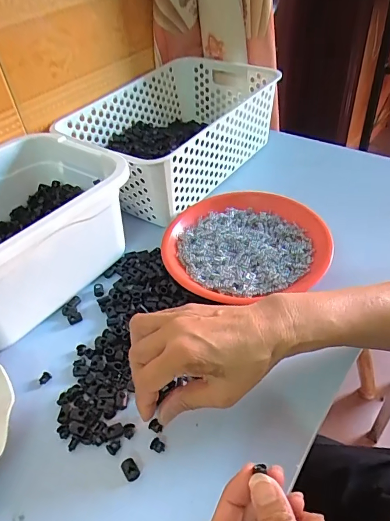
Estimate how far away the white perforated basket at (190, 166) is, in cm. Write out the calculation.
Opposite edges: (119, 195), (281, 74)
Real span: about 31.2 cm
Apparent span = sqrt((281 - 119)^2 + (195 - 74)^2) = 202 px
Focal length: about 400 px
Depth = focal length * real span / apparent span = 400 * 31.2 / 202 = 61.8 cm
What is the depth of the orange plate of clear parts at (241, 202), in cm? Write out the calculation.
Opposite edges: (164, 265), (329, 228)
Real span: about 20.8 cm
Apparent span = sqrt((329 - 164)^2 + (265 - 228)^2) = 169 px
Depth = focal length * real span / apparent span = 400 * 20.8 / 169 = 49.2 cm
